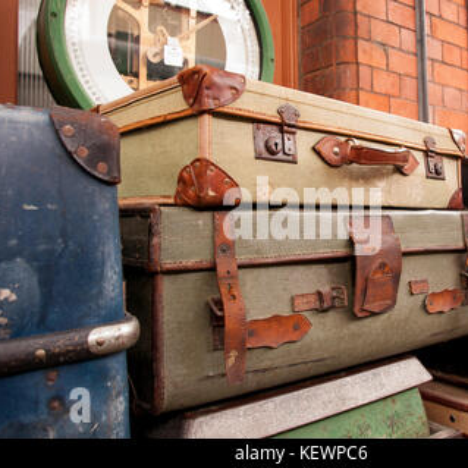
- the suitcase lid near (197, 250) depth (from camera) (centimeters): 94.3
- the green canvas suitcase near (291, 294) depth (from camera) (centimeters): 104.5
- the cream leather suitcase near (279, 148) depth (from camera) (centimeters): 108.8
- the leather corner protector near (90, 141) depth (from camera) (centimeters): 77.8
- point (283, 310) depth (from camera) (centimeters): 103.0
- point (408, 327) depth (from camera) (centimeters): 123.7
